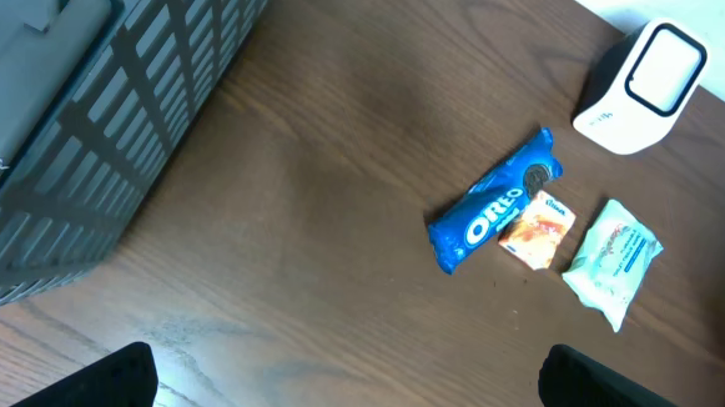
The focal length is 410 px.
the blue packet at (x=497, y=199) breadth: 6 centimeters.
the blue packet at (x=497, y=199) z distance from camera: 41 centimeters.
